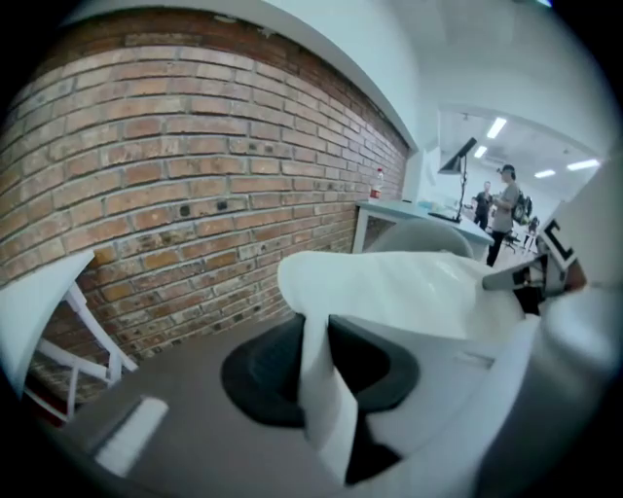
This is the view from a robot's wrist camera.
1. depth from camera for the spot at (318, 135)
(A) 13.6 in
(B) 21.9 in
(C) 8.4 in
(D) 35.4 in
B
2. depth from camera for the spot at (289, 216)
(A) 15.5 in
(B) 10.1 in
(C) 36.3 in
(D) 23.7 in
D
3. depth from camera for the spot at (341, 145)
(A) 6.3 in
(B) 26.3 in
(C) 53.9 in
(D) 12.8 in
B
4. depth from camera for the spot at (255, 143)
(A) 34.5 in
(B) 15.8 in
B
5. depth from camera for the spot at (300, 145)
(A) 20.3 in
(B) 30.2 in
A
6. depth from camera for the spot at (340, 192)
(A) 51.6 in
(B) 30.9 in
B
